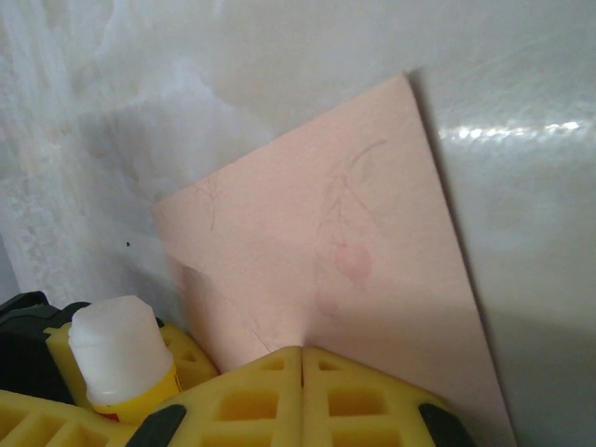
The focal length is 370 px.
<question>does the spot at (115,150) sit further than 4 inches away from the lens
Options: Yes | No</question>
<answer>Yes</answer>
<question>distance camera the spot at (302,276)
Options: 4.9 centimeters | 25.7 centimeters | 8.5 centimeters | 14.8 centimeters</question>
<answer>8.5 centimeters</answer>
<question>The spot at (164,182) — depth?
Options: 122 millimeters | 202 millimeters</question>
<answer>122 millimeters</answer>
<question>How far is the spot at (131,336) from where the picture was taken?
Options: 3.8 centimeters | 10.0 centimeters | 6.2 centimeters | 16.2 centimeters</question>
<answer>10.0 centimeters</answer>
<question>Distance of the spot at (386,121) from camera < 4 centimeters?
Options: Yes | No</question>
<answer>No</answer>
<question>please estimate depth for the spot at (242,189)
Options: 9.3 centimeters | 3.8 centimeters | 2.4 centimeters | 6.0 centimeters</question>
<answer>9.3 centimeters</answer>
